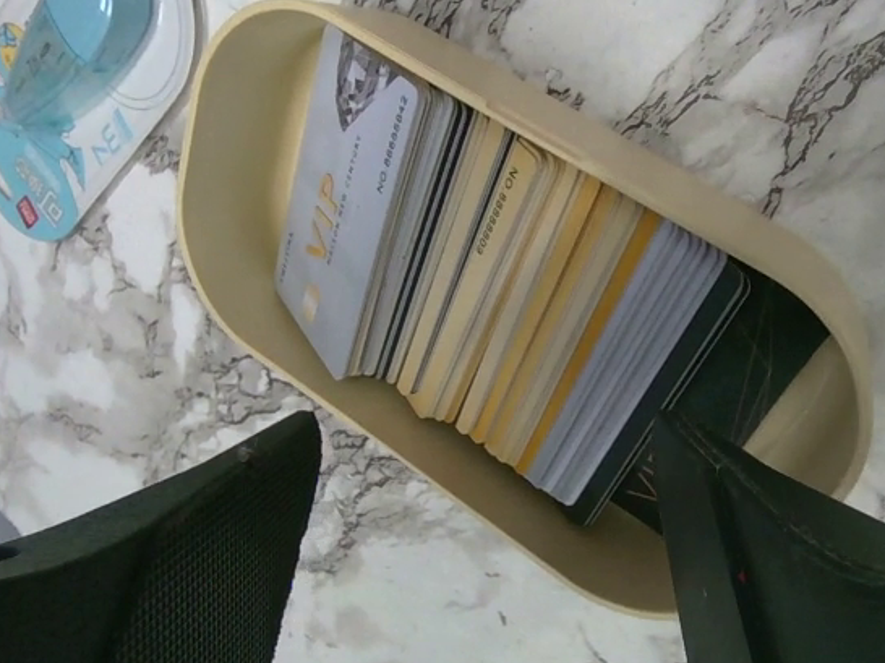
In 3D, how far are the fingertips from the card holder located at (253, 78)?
~12.3 centimeters

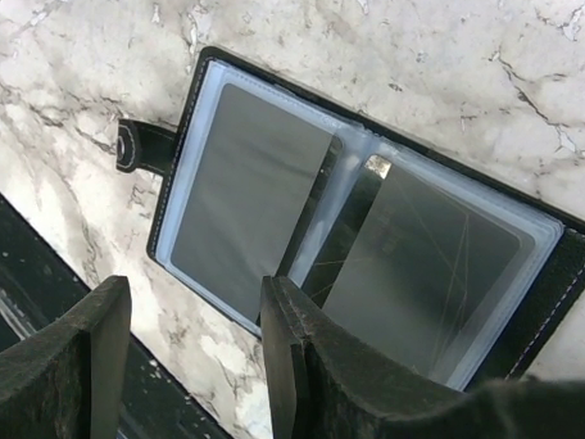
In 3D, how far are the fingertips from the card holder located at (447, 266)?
~8.2 centimeters

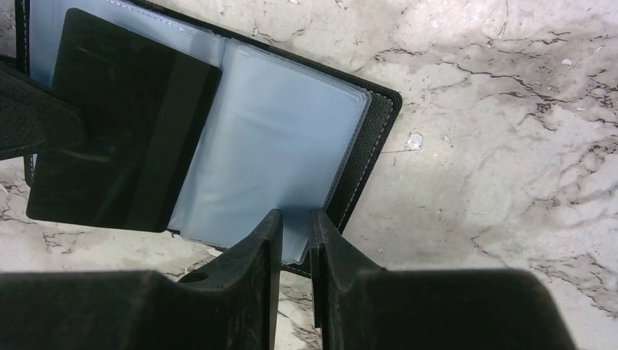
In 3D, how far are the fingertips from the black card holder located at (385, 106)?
~6.3 centimeters

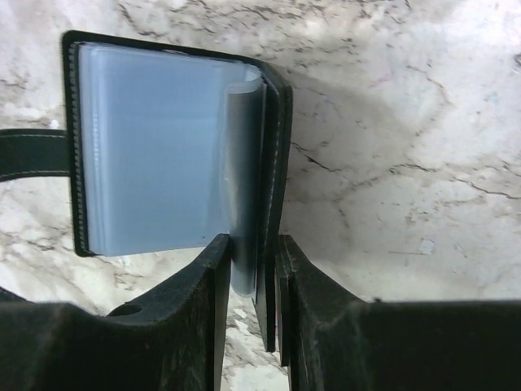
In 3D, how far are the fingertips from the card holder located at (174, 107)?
~6.6 centimeters

